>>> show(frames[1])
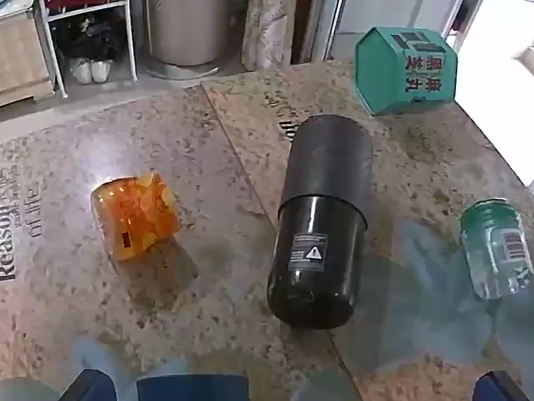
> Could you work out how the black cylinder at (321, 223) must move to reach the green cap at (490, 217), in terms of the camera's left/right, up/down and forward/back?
right 15.9 centimetres, up 1.1 centimetres, forward 5.3 centimetres
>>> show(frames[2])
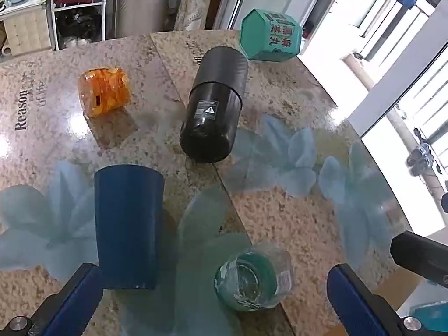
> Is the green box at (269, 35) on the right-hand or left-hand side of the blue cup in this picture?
right
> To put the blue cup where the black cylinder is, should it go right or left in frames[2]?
right
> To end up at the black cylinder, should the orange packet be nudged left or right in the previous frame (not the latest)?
right
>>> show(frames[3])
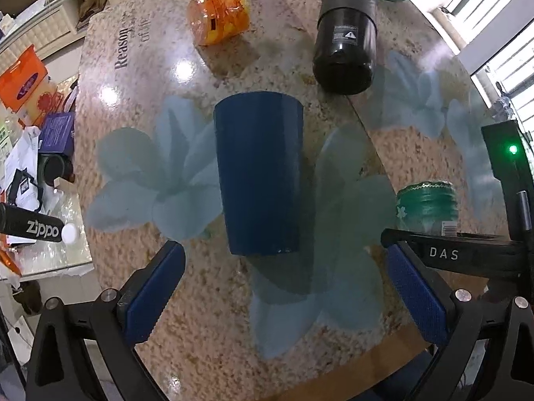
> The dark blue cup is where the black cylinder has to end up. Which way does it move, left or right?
left
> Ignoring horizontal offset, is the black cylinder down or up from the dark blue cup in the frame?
up
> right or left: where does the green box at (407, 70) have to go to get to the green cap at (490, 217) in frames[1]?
right
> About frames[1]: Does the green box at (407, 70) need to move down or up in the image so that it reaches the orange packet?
down
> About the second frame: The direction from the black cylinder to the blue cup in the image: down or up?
down
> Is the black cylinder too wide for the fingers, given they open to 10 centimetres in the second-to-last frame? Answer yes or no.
no
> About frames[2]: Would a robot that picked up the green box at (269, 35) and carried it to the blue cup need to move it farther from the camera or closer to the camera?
closer
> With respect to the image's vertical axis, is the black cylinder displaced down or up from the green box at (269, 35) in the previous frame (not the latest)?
down
